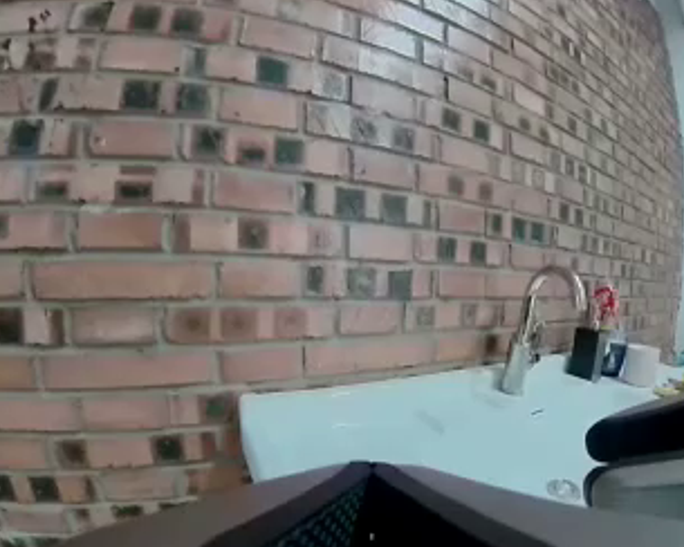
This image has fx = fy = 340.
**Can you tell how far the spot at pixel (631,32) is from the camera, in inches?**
36.7 in.

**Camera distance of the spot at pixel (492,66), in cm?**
61.9 cm.

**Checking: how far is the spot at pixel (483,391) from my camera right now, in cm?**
59.1 cm.

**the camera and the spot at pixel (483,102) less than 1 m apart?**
Yes.

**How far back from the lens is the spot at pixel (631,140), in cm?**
89.0 cm.

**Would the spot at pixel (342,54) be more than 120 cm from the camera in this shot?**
No.

